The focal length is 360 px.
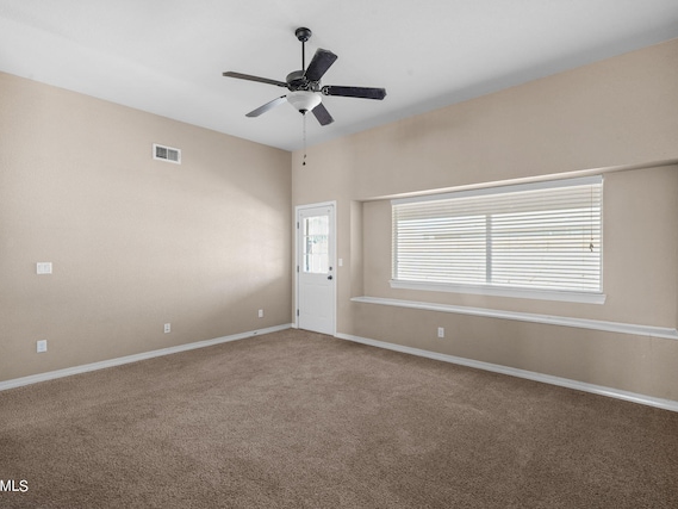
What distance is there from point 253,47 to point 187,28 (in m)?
0.55

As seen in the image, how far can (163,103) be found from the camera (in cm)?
435

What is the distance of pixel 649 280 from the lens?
3.55m

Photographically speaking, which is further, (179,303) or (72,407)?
(179,303)

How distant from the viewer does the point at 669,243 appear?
3455 mm

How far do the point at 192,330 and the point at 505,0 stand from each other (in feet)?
16.7

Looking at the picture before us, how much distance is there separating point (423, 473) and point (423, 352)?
2626 millimetres

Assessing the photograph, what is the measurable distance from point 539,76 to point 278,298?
482cm

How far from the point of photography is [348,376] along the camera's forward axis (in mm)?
4038

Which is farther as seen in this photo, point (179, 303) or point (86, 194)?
point (179, 303)

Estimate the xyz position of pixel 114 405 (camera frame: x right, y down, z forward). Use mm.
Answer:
(-2036, 1373, 3180)

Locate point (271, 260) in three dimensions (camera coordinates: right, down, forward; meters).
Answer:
(-1.19, 0.10, 6.19)

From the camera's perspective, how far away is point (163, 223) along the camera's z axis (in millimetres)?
4803

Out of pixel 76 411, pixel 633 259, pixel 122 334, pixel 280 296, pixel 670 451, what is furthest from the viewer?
pixel 280 296

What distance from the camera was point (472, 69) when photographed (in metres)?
3.68

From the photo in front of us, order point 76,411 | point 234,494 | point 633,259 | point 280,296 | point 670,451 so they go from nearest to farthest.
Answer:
1. point 234,494
2. point 670,451
3. point 76,411
4. point 633,259
5. point 280,296

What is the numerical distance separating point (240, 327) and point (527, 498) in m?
4.50

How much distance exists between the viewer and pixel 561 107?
148 inches

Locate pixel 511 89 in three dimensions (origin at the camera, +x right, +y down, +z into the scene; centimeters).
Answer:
(193, -184, 408)

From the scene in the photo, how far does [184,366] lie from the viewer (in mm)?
4302

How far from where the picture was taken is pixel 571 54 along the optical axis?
3.42 metres

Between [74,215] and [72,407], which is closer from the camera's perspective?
[72,407]

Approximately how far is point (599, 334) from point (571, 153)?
1816 millimetres
